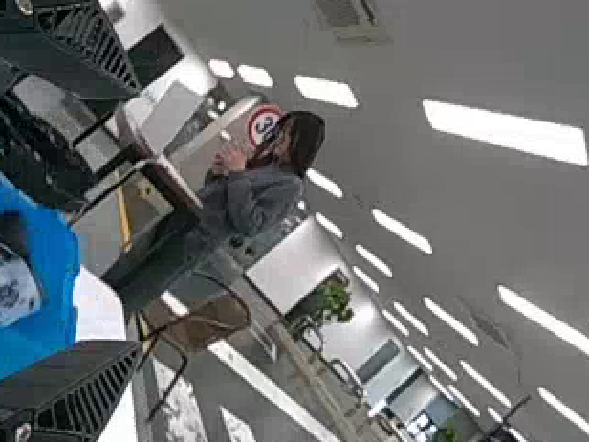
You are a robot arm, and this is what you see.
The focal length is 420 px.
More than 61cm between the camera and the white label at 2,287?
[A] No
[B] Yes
[A] No
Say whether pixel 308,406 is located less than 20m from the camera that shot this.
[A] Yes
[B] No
[A] Yes
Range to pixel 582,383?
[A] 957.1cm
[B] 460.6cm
[B] 460.6cm
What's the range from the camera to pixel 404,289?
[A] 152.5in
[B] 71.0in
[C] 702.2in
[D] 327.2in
[D] 327.2in
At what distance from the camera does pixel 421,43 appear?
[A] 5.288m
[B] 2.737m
[B] 2.737m
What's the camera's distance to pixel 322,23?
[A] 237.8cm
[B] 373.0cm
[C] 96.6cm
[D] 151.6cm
[B] 373.0cm
